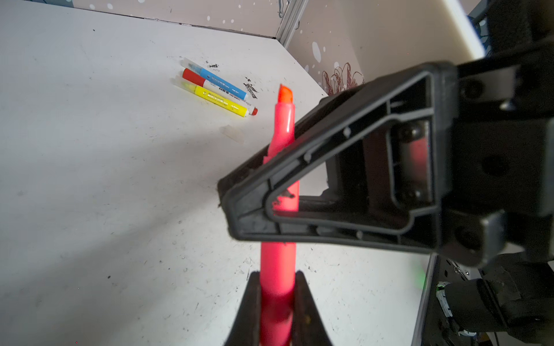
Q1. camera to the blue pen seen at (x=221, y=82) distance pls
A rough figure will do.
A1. approximately 38 centimeters

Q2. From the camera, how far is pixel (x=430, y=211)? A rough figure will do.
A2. approximately 7 centimeters

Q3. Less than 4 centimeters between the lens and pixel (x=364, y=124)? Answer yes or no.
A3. no

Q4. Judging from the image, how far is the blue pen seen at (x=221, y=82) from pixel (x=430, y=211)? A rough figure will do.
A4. approximately 39 centimeters

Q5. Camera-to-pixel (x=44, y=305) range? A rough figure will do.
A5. approximately 15 centimeters

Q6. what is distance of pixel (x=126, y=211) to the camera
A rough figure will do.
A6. approximately 20 centimeters

